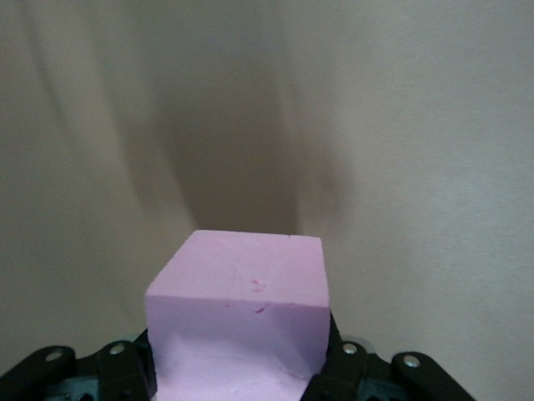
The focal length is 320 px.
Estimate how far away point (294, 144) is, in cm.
19.8
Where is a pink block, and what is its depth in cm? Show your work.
Pixel: (238, 308)
Edges: (147, 315), (329, 315)
Size in pixels = 329 - 147 = 182 px
True size ≈ 6.3 cm
Distance from the camera = focal length * true size / size in pixels = 320 * 6.3 / 182 = 11.1 cm
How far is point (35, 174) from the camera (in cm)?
26.1
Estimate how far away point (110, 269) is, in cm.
26.6
